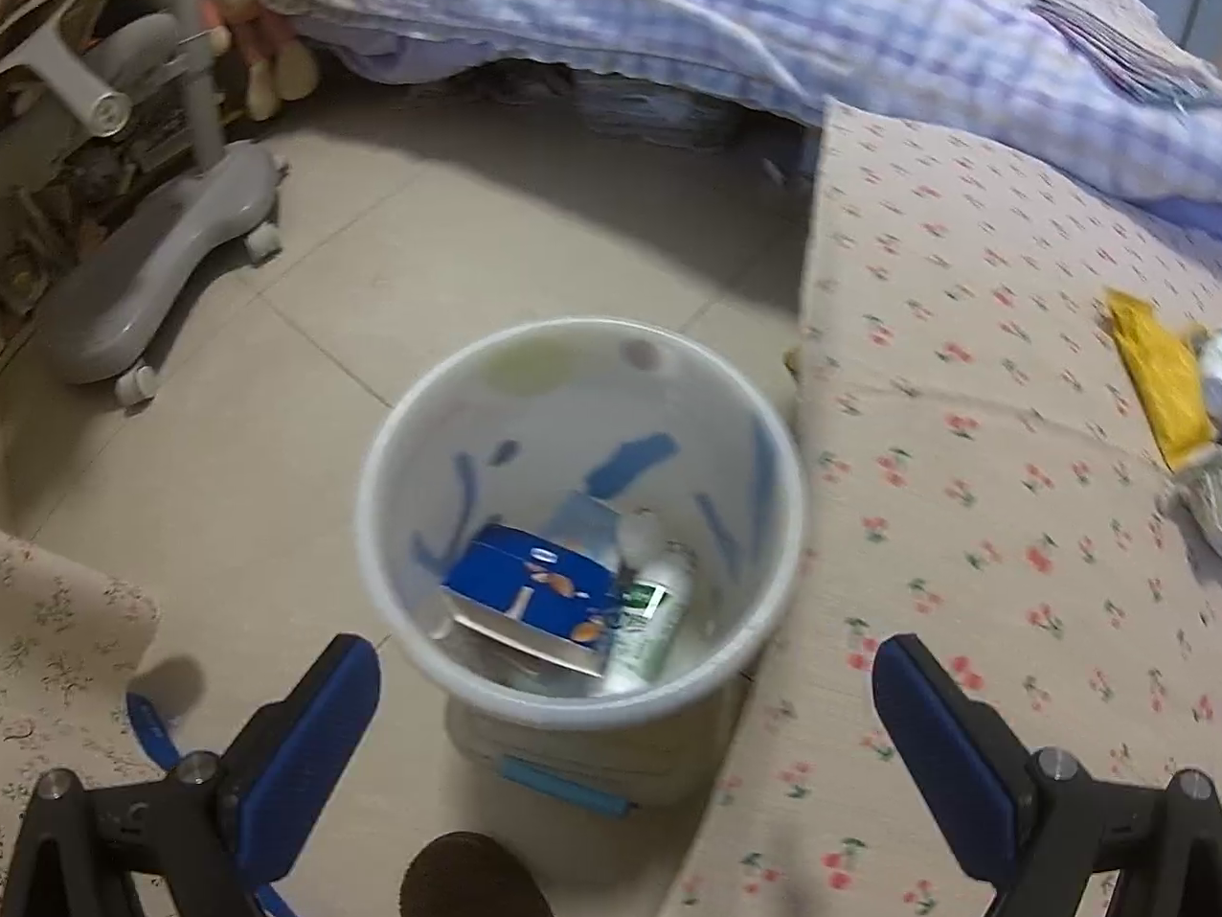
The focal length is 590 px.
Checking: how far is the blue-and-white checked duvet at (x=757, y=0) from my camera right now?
About 45.0 centimeters.
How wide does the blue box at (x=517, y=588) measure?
About 9.4 centimeters.
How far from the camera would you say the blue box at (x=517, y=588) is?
About 32.2 centimeters.
